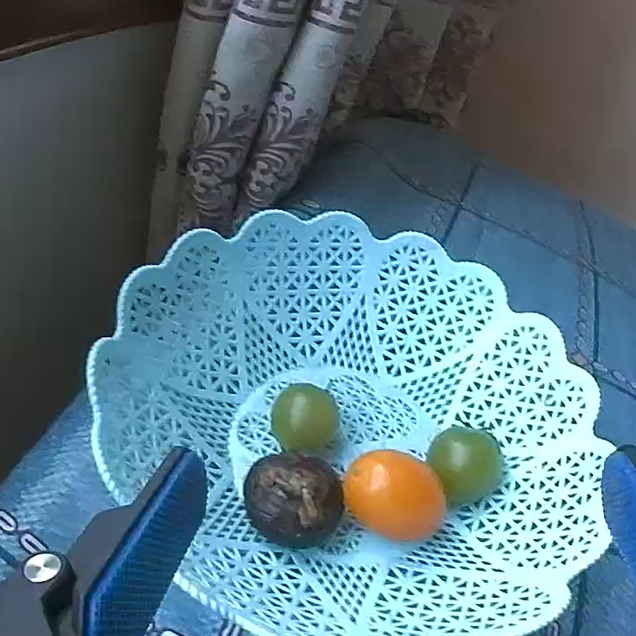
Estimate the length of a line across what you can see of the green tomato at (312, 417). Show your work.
Real size ≈ 2.9 cm
Opposite edges: (270, 417), (339, 417)
Size in the image = 339 − 270 = 69 px
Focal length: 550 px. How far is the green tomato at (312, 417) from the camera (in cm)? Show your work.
Distance = focal length × real size ÷ size in the image = 550 × 2.9 ÷ 69 = 23.1 cm
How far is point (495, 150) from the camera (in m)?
1.190
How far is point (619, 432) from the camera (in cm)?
31.6
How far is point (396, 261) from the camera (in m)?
0.290
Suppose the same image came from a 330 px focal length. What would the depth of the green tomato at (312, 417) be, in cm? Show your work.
Distance = focal length × real size ÷ size in the image = 330 × 2.9 ÷ 69 = 13.9 cm
